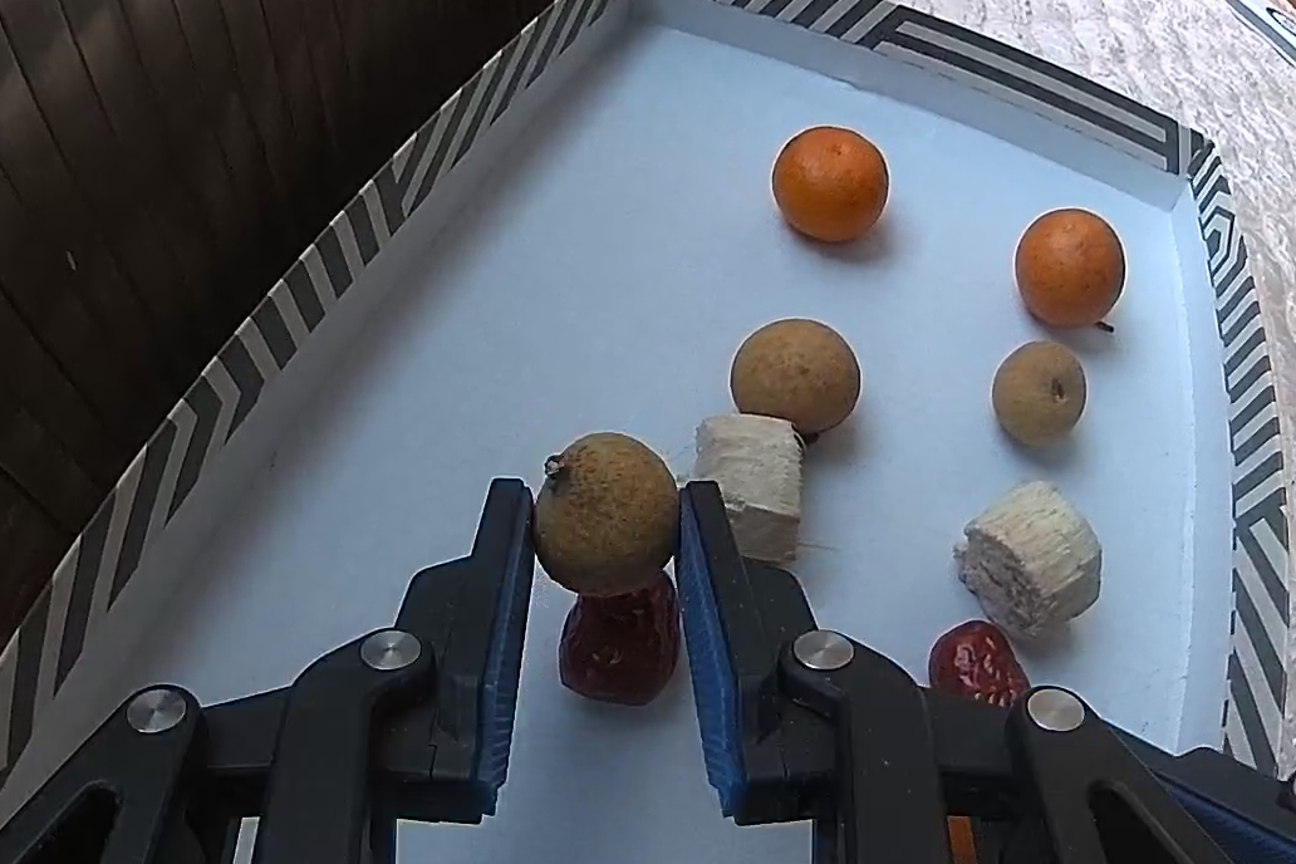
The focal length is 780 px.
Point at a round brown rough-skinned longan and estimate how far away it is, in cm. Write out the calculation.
Pixel: (605, 514)
Edges: (606, 433), (606, 594)
Size in the image = 594 - 433 = 161 px
True size ≈ 2.4 cm
Depth = focal length * true size / size in the image = 780 * 2.4 / 161 = 11.6 cm
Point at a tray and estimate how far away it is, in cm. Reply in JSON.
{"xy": [563, 259], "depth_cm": 20.1}
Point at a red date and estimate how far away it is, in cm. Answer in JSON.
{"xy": [975, 662], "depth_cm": 12.4}
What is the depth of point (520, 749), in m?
0.129
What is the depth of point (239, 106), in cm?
28.2
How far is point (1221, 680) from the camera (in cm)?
11.5
